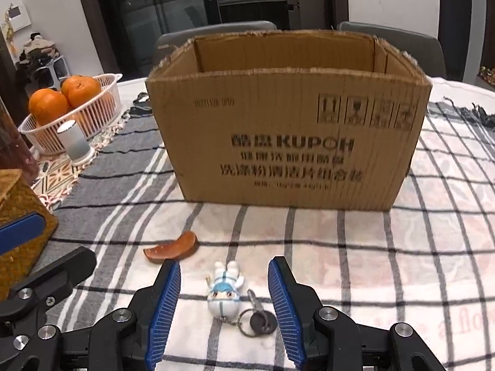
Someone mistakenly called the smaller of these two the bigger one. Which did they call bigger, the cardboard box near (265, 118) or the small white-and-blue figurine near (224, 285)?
the small white-and-blue figurine
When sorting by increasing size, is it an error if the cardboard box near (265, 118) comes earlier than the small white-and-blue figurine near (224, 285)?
yes
